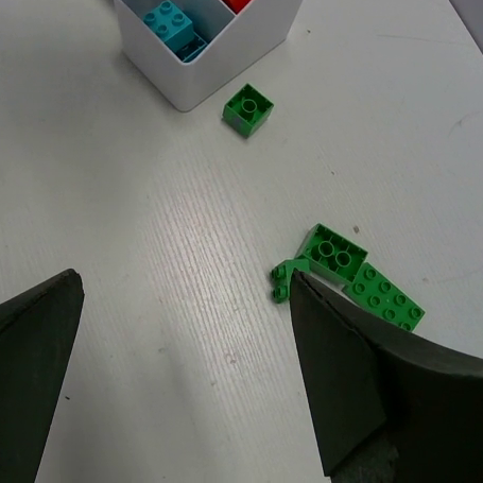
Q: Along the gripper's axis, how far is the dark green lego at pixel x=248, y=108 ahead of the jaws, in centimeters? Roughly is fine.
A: approx. 24 cm
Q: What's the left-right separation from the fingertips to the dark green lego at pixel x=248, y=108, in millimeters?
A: right 46 mm
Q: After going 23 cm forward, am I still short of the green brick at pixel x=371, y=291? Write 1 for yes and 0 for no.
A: 0
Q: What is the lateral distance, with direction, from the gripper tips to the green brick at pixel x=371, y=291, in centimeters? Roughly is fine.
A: right 15 cm
